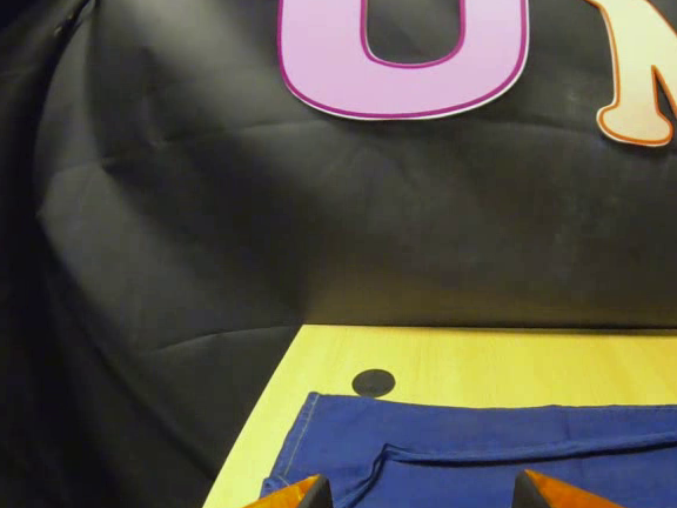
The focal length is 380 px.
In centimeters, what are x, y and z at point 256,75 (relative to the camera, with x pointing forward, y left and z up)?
(39.3, 10.6, 24.0)

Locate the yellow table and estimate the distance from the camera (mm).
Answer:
[563,360], 415 mm

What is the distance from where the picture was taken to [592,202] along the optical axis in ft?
1.218

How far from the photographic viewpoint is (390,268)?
482 mm

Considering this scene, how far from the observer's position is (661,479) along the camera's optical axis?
0.191 meters

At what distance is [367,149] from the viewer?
1.353 ft

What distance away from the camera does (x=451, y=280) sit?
18.55 inches

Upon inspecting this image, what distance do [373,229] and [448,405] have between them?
25.4 cm

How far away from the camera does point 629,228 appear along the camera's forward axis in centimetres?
37.0

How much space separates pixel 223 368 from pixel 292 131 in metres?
0.438

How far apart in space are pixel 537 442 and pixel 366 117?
1.407 ft

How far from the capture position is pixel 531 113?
1.132 feet

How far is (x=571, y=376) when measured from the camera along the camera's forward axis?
1.246 feet

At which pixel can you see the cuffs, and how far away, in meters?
(303, 458), 0.331 meters

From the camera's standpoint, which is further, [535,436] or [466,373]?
[466,373]

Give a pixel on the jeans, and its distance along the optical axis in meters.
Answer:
(563, 472), 0.245 meters

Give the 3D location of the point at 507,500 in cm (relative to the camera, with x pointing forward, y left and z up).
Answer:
(23.2, -13.7, -23.7)

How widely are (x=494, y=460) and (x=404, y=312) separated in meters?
0.271

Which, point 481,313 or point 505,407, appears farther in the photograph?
point 481,313
